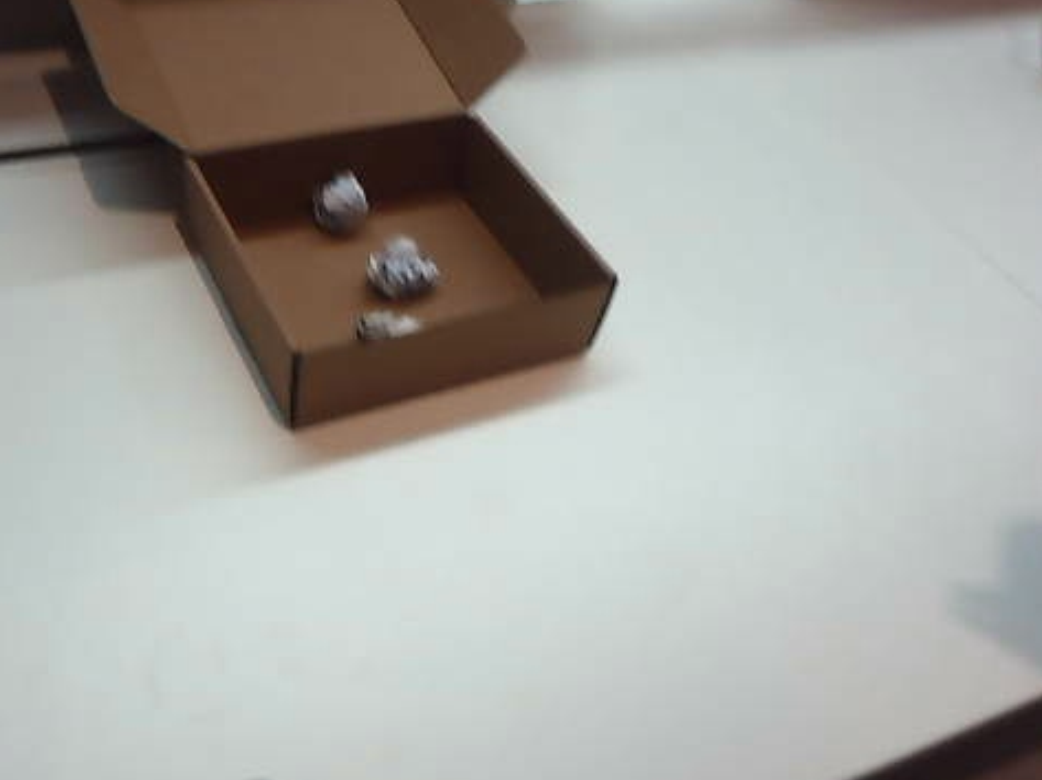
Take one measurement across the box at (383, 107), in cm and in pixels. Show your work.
Real size ≈ 24.9 cm
Edges: (183, 188), (520, 52)
Size in the image = √((520 - 183)² + (188 - 52)²) = 363 px
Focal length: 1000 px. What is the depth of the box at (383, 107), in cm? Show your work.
Distance = focal length × real size / size in the image = 1000 × 24.9 / 363 = 68.6 cm
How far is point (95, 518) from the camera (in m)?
0.510
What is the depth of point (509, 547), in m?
0.527
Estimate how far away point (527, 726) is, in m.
0.462
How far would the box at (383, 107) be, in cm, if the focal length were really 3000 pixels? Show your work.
Distance = focal length × real size / size in the image = 3000 × 24.9 / 363 = 205.8 cm
